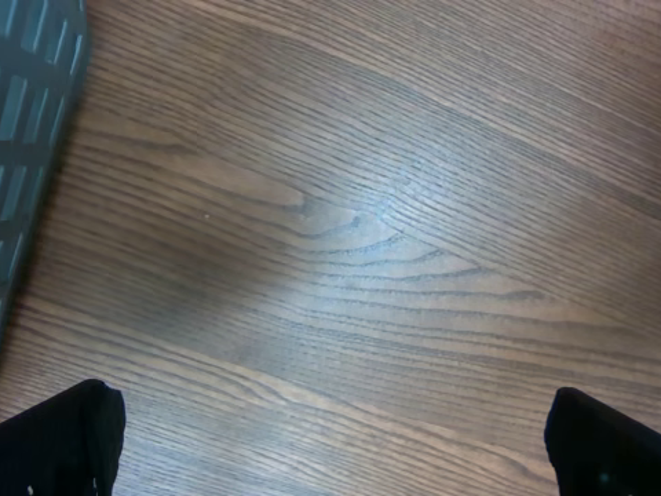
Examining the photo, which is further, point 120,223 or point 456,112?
point 456,112

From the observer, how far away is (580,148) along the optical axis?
0.313m

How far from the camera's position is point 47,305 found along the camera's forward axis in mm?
278

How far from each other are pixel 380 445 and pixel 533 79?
278mm

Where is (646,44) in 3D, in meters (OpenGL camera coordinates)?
(0.221, 0.142, -0.310)

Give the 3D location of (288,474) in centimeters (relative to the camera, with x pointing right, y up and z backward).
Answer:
(-3.0, -16.1, -31.6)

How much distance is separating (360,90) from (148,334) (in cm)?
20.9

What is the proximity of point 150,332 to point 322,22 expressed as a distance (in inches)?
8.89

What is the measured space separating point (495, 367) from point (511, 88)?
0.197 metres

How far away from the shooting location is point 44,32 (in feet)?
0.589

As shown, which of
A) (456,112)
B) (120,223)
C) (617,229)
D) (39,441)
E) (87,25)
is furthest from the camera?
(617,229)

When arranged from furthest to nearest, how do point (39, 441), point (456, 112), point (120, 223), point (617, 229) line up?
point (617, 229) → point (456, 112) → point (120, 223) → point (39, 441)

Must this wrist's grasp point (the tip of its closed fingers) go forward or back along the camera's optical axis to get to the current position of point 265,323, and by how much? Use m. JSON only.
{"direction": "forward", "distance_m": 0.204}

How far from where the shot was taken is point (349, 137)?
29.0 cm

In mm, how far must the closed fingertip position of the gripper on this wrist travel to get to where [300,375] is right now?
219

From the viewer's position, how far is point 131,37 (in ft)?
0.868

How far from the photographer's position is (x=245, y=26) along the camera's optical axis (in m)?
0.273

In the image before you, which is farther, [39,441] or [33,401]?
[33,401]

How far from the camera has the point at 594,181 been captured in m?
0.318

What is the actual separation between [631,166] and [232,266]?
0.292 m

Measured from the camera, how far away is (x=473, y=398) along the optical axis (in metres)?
0.328

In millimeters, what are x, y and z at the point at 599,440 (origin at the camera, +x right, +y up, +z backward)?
(47, -34, -78)

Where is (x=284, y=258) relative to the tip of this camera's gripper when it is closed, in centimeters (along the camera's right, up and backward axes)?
(-2.9, 2.7, -19.9)

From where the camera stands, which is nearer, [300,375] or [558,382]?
[300,375]

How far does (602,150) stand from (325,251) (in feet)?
0.689

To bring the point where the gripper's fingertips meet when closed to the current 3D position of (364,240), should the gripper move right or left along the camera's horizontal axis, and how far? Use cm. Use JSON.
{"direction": "right", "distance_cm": 2.3}

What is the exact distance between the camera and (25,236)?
23.1 centimetres
